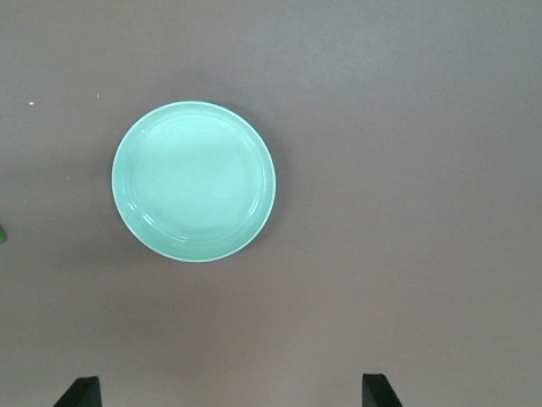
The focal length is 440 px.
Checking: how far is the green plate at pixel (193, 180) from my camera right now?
21.9 inches
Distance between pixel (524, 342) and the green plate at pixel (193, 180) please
20.4 inches
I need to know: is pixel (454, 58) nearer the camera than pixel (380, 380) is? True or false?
false
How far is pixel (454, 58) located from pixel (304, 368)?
17.8 inches
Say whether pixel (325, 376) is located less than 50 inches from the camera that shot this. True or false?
true
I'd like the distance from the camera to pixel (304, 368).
24.8 inches
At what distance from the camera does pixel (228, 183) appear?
21.9 inches
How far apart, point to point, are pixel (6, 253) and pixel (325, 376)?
18.6 inches
